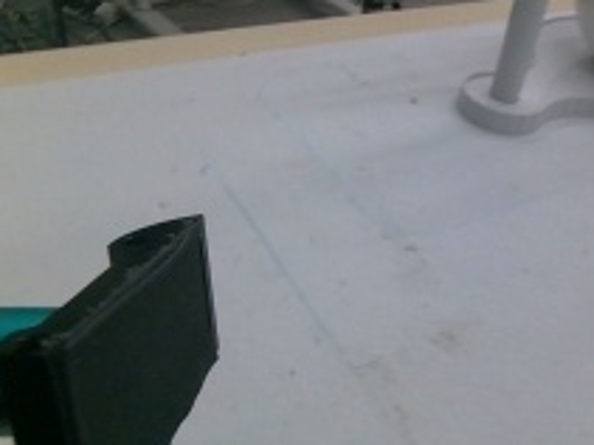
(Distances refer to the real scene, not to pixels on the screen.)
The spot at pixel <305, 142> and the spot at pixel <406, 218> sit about 8.1 cm from each other.
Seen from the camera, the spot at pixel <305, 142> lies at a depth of 35.2 cm.
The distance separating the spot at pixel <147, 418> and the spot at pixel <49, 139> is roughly 29.4 cm.
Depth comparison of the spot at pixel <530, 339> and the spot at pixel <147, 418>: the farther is the spot at pixel <530, 339>.
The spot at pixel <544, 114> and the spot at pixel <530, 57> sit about 4.1 cm from each other.
